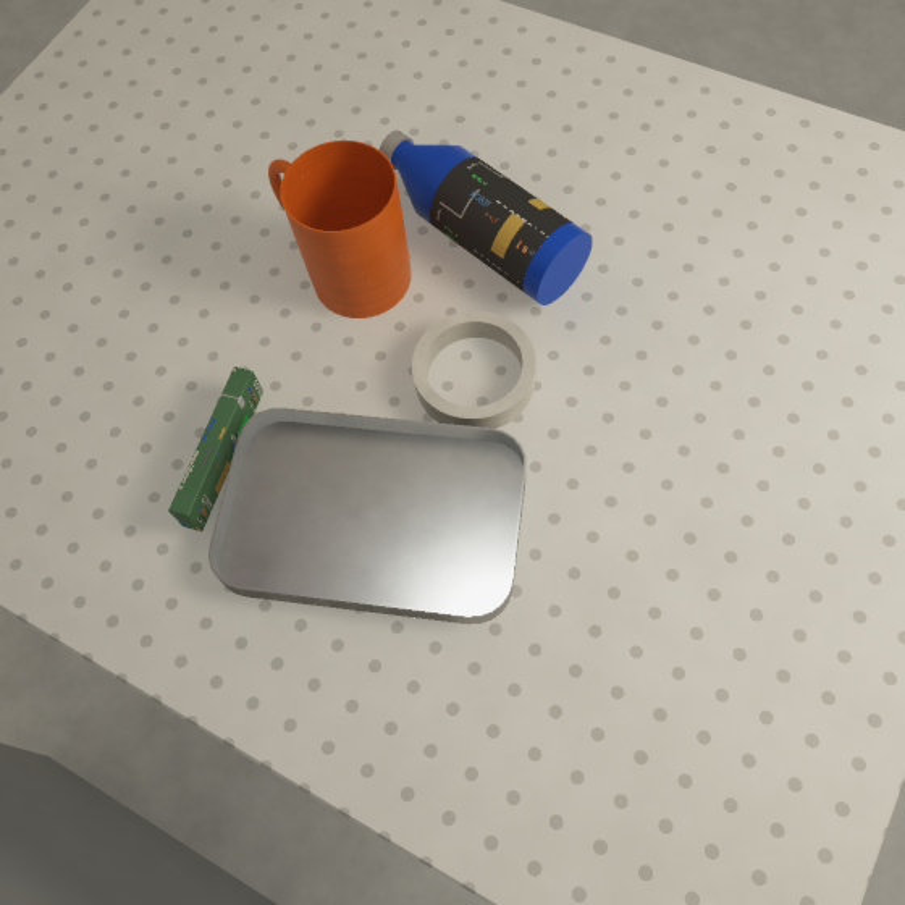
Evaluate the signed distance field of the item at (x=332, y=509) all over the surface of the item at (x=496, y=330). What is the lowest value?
0.2 inches
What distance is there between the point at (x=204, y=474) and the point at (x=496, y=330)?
9.9 inches
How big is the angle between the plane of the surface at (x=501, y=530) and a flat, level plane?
0 degrees
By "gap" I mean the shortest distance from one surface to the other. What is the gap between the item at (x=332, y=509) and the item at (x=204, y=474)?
0.2 inches
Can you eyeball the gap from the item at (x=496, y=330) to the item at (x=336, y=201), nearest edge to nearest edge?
1.9 inches
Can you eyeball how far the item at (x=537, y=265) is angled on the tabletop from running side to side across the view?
44 degrees
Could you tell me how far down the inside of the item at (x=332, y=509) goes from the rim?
0.8 inches
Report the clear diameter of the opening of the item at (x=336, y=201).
3.3 inches
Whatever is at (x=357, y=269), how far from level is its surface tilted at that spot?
89 degrees
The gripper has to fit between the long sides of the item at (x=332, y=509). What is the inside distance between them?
5.6 inches
